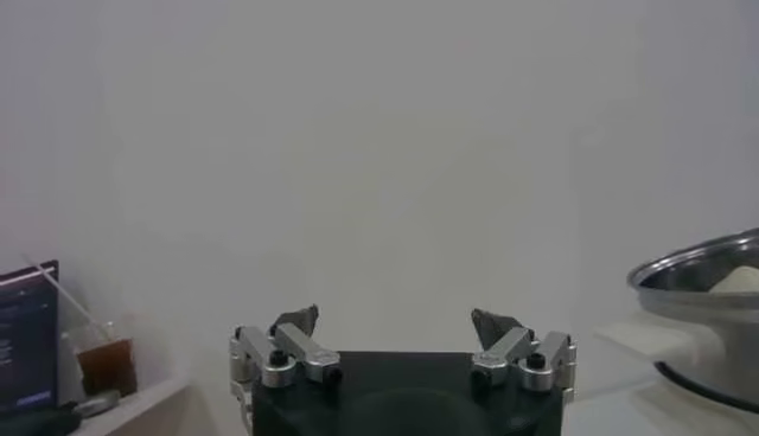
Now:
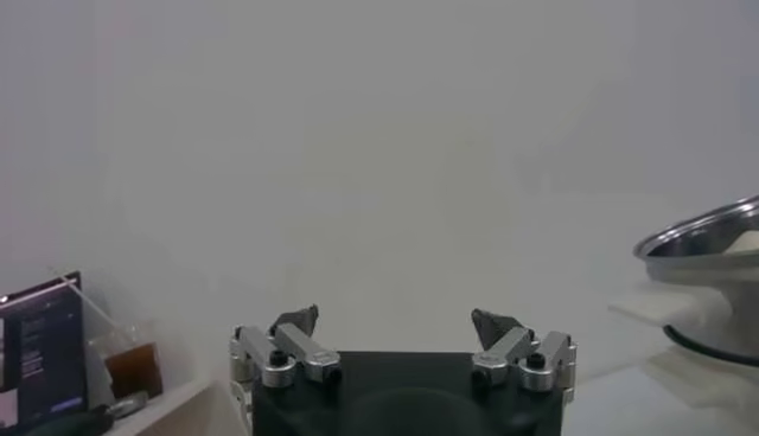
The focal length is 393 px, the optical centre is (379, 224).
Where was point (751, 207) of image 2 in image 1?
[746, 240]
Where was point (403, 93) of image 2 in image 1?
[403, 99]
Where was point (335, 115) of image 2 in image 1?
[332, 117]
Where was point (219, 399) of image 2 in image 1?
[195, 399]
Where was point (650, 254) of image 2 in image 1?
[642, 283]
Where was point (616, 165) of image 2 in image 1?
[611, 186]
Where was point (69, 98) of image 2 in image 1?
[58, 81]
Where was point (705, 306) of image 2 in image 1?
[697, 344]
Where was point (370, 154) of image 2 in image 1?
[365, 160]
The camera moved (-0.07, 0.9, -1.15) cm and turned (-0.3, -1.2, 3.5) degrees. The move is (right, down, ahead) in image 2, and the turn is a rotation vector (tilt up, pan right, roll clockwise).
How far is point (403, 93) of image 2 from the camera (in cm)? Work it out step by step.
Same point in image 1: (403, 99)
Lens distortion: small
With the camera's turn undone = (403, 99) rotated by (0.3, 1.2, -3.5) degrees = (404, 95)
Parallax in y = 95 − 93 = 2 px, too small to triangulate
Estimated depth ≈ 62.4 cm
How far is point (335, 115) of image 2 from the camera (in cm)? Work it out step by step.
Same point in image 1: (332, 117)
Lens distortion: small
With the camera's turn undone = (332, 117) rotated by (0.3, 1.2, -3.5) degrees = (334, 118)
Parallax in y = 118 − 115 = 3 px, too small to triangulate
Estimated depth ≈ 63.5 cm
